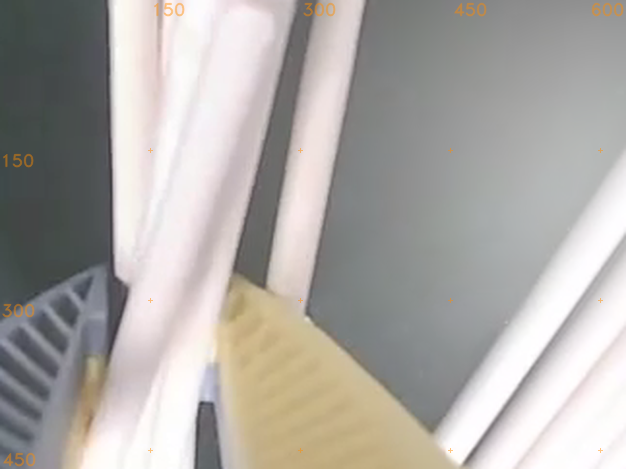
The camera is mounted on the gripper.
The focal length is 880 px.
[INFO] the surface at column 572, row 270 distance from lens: 12.8 centimetres
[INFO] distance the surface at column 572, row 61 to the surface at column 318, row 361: 5.1 centimetres
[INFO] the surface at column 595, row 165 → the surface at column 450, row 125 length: 2.2 centimetres
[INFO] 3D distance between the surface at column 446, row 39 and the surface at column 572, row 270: 3.7 centimetres
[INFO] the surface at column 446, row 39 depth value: 11.4 centimetres
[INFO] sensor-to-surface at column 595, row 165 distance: 12.9 centimetres
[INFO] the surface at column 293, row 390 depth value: 10.6 centimetres
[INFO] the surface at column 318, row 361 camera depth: 11.0 centimetres
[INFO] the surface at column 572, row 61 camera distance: 11.9 centimetres
